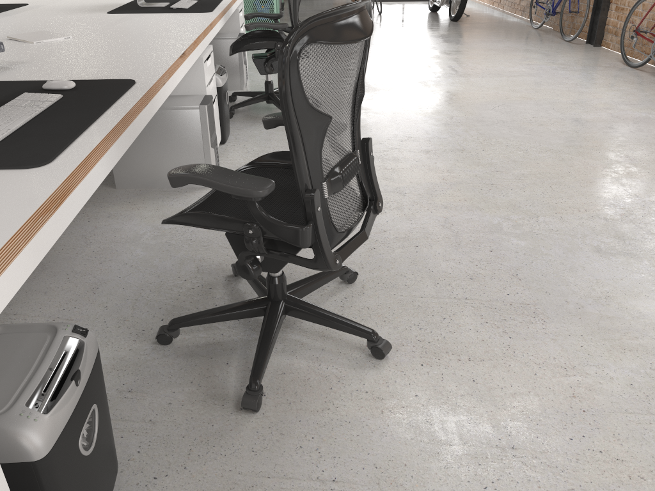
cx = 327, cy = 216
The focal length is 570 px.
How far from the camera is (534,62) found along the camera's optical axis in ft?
19.6

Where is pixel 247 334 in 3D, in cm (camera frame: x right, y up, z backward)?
(-28, -41, -196)

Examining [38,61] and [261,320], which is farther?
[38,61]

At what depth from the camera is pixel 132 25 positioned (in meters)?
3.25

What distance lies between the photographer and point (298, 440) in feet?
5.08

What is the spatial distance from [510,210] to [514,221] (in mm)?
119

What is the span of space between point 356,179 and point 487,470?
0.89m

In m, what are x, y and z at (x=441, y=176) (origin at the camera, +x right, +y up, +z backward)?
(0.64, 0.23, -3.22)

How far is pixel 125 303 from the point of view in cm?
212

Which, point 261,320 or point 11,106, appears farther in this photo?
point 261,320

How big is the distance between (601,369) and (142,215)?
2.10 metres

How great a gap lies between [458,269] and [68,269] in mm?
1613

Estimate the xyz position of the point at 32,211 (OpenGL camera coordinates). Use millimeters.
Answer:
(-559, 10, -1075)

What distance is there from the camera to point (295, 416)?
162 centimetres

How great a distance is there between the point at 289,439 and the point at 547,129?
317cm

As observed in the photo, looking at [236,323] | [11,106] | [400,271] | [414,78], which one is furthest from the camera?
[414,78]

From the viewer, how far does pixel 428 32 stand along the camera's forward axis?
7.78 meters

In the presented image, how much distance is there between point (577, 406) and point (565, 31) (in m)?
7.09

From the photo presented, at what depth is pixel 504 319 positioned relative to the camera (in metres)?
2.03

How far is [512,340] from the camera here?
1.92 meters

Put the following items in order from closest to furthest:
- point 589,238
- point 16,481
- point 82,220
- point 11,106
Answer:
point 16,481 → point 11,106 → point 589,238 → point 82,220

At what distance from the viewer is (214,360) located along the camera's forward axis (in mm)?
1841
